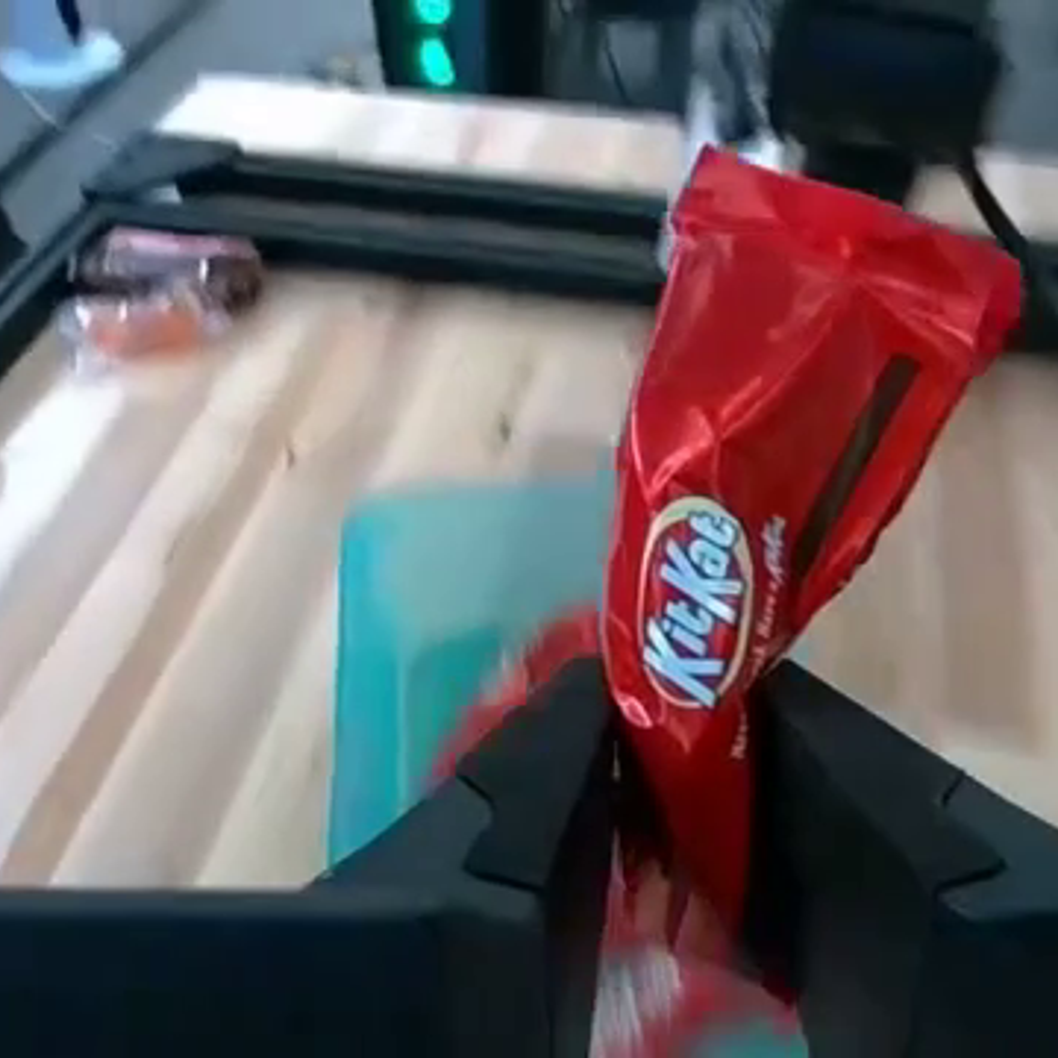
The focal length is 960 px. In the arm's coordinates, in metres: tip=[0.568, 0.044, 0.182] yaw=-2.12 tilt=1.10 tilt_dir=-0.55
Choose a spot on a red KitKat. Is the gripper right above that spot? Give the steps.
Red KitKat: pixel (789, 504)
Where the gripper would land: (690, 703)
Error right in the image ~ 0.006 m
Error up in the image ~ -0.002 m
Image right, in the arm's axes = (cos(yaw), sin(yaw)) = (cos(-2.12), sin(-2.12)) = (-0.522, -0.853)
Image up, in the arm's axes = (-sin(yaw), cos(yaw)) = (0.853, -0.522)
Move = error right * image right + error up * image up = 0.006 * (-0.522, -0.853) + (-0.002) * (0.853, -0.522) = (-0.005, -0.004) m
Goal = tip + move = (0.568, 0.044) + (-0.005, -0.004) = (0.563, 0.040) m
Length of the move = sqrt((-0.005)**2 + (-0.004)**2) = 0.006 m
Lined up (within 0.02 m)? 0.006 < 0.02, so yes
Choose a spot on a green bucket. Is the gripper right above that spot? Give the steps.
Green bucket: pixel (456, 636)
Where the gripper would land: (690, 703)
Error right in the image ~ -0.064 m
Error up in the image ~ 0.145 m
Image right, in the arm's axes = (cos(yaw), sin(yaw)) = (cos(-2.12), sin(-2.12)) = (-0.522, -0.853)
Image up, in the arm's axes = (-sin(yaw), cos(yaw)) = (0.853, -0.522)
Move = error right * image right + error up * image up = -0.064 * (-0.522, -0.853) + 0.145 * (0.853, -0.522) = (0.157, -0.021) m
Goal = tip + move = (0.568, 0.044) + (0.157, -0.021) = (0.725, 0.023) m
Length of the move = sqrt(0.157**2 + (-0.021)**2) = 0.158 m
Lined up (within 0.02 m)? 0.158 >= 0.02, so no
